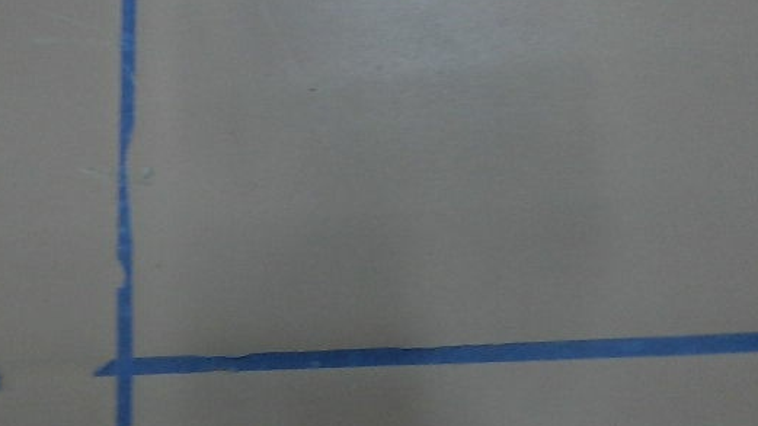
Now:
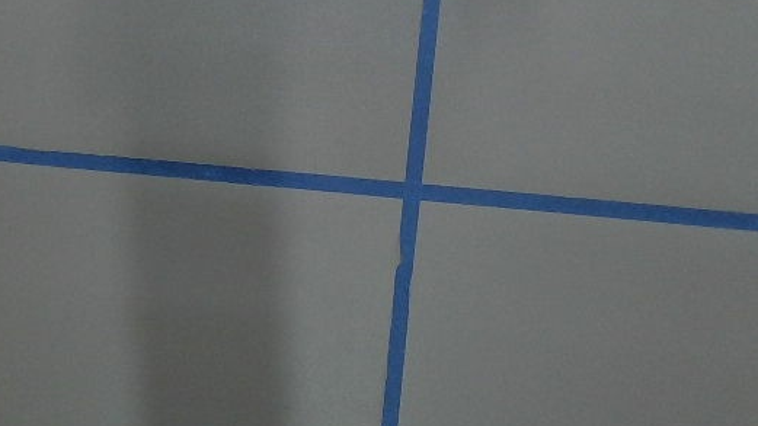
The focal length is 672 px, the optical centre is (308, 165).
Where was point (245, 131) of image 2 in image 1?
[665, 293]
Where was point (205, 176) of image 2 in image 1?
[629, 351]
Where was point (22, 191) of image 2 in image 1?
[416, 397]
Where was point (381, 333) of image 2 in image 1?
out of view
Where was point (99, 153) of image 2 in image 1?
[498, 341]
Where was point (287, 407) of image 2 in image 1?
out of view
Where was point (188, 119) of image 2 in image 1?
[595, 289]
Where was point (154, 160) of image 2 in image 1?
[565, 341]
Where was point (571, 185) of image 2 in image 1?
out of view
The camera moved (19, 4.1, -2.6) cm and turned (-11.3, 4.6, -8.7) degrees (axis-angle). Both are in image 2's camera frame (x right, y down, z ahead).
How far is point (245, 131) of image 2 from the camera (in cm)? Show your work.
Match in image 1: (665, 293)
Lens distortion: small
With the camera's turn undone = (665, 293) rotated by (11.3, -4.6, 8.7) degrees = (579, 202)
Shift in x = 579 - 245 = 334 px
Pixels from centre = 579 - 308 = 271 px
Depth = (focal length * move right - pixels from centre * move ahead) / shift = (672 * 19 - 271 * (-2.6)) / 334 = (12768 - (-704.6)) / 334 = 13472.6 / 334 = 40.3 cm
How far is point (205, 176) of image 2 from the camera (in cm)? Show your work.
Match in image 1: (629, 351)
Lens distortion: small
With the camera's turn undone = (629, 351) rotated by (11.3, -4.6, 8.7) degrees = (535, 250)
Shift in x = 535 - 205 = 330 px
Pixels from centre = 535 - 308 = 227 px
Depth = (focal length * move right - pixels from centre * move ahead) / shift = (672 * 19 - 227 * (-2.6)) / 330 = (12768 - (-590.2)) / 330 = 13358.2 / 330 = 40.5 cm
